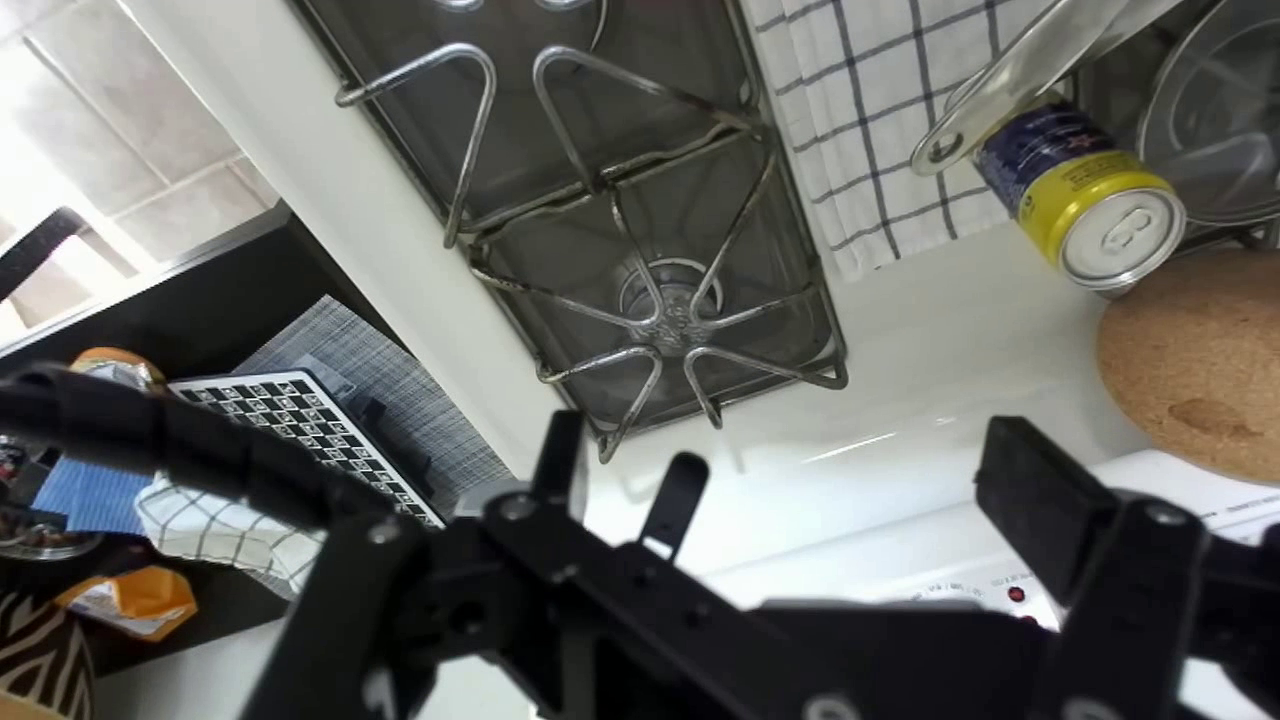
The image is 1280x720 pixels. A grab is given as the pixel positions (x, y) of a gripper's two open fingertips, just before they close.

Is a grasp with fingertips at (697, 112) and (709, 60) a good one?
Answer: No

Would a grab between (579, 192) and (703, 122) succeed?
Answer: No

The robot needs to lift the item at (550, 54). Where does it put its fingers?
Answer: [[538, 125], [674, 56]]

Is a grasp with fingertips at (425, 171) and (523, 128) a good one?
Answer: Yes

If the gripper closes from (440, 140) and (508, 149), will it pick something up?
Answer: Yes

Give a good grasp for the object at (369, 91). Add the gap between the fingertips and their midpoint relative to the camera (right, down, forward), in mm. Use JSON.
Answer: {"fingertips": [[406, 37], [491, 179]], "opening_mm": 89, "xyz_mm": [-110, -142, 418]}

